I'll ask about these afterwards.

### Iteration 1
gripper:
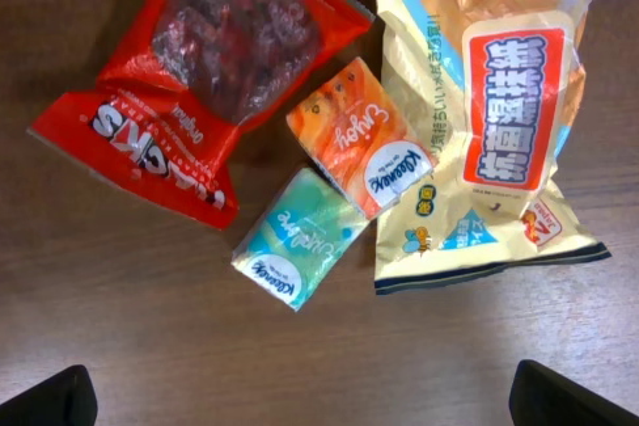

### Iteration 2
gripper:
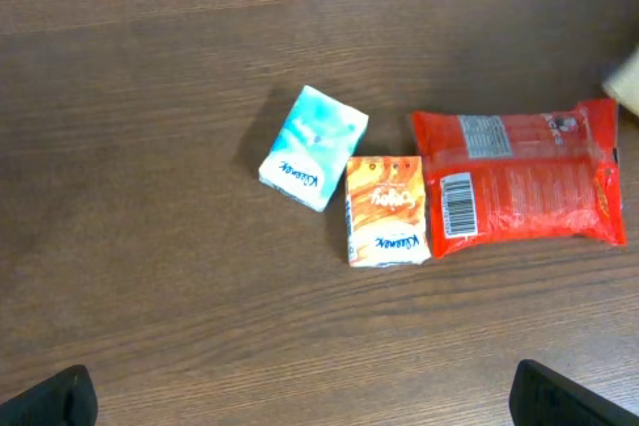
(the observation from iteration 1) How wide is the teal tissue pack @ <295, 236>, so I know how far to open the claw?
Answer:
0.072 m
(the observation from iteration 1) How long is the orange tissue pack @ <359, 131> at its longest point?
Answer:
0.074 m
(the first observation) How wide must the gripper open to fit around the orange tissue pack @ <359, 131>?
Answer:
0.050 m
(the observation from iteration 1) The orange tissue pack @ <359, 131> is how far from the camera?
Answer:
0.225 m
